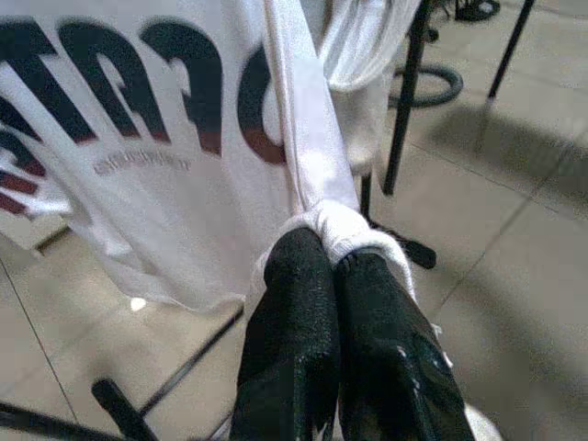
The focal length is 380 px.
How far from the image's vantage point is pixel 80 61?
30.1 cm

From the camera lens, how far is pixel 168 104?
316 millimetres

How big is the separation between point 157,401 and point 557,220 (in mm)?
1066

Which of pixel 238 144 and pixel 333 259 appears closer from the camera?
pixel 333 259

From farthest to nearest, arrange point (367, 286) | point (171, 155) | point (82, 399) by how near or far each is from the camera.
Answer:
point (82, 399)
point (171, 155)
point (367, 286)

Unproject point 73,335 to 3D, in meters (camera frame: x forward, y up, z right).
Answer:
(0.898, -0.284, -0.543)

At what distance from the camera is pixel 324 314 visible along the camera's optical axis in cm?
6.4

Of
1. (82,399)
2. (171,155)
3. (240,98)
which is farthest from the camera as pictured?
(82,399)

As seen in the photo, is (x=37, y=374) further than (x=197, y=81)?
Yes

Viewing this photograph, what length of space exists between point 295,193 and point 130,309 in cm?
77.2

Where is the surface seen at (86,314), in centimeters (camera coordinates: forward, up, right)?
(92.6, -23.9, -52.7)

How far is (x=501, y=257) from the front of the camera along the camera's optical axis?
914mm

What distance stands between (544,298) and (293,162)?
32.70 inches

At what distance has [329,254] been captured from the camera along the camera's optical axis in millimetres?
80

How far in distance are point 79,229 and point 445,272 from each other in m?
0.784

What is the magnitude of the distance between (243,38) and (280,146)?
0.293 feet

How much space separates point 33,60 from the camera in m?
0.307

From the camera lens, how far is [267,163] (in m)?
0.330

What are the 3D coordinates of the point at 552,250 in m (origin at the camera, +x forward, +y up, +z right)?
(0.912, -0.076, 0.636)

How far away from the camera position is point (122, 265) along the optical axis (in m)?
0.549

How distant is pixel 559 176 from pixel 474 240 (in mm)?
356

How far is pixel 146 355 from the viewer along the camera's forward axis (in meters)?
0.851

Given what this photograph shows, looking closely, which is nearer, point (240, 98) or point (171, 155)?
point (240, 98)
